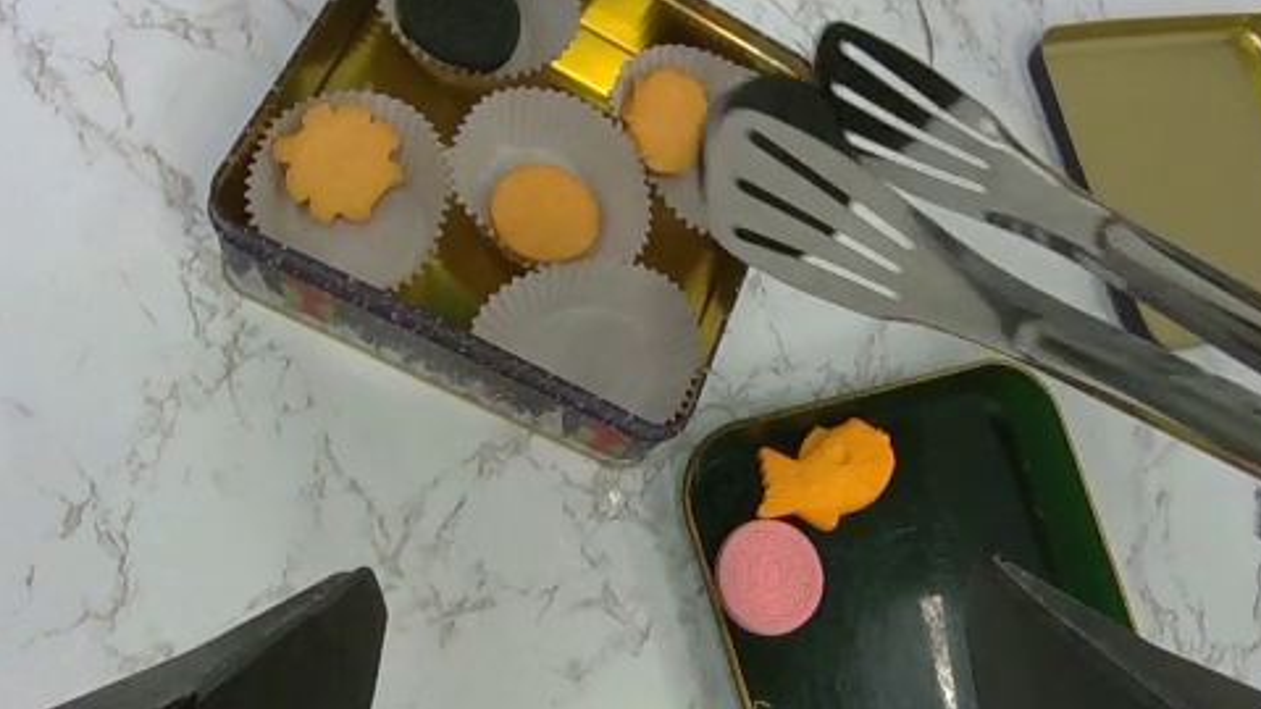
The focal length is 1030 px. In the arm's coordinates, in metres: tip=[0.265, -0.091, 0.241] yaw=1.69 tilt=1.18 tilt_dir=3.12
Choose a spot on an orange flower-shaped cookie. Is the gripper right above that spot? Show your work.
Orange flower-shaped cookie: at (340, 164)
Going straight down, the gripper lands at: (464, 688)
Error right in the image ≈ -0.057 m
Error up in the image ≈ 0.177 m
Image right, in the arm's axes = (cos(yaw), sin(yaw)) = (cos(1.69), sin(1.69)) = (-0.119, 0.993)
Image up, in the arm's axes = (-sin(yaw), cos(yaw)) = (-0.993, -0.119)
Move = error right · image right + error up · image up = -0.057 · (-0.119, 0.993) + 0.177 · (-0.993, -0.119) = (-0.169, -0.078) m
New position = tip + move = (0.265, -0.091) + (-0.169, -0.078) = (0.096, -0.169) m
Length of the move = √((-0.169)² + (-0.078)²) = 0.186 m
Lined up (within 0.02 m)? 0.186 ≥ 0.02, so no
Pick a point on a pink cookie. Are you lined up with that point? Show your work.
Pink cookie: at (765, 563)
Going straight down, the gripper lands at: (464, 688)
Error right in the image ≈ 0.111 m
Error up in the image ≈ 0.049 m
Image right, in the arm's axes = (cos(yaw), sin(yaw)) = (cos(1.69), sin(1.69)) = (-0.119, 0.993)
Image up, in the arm's axes = (-sin(yaw), cos(yaw)) = (-0.993, -0.119)
Move = error right · image right + error up · image up = 0.111 · (-0.119, 0.993) + 0.049 · (-0.993, -0.119) = (-0.062, 0.104) m
New position = tip + move = (0.265, -0.091) + (-0.062, 0.104) = (0.203, 0.013) m
Length of the move = √((-0.062)² + 0.104²) = 0.121 m
Lined up (within 0.02 m)? 0.121 ≥ 0.02, so no
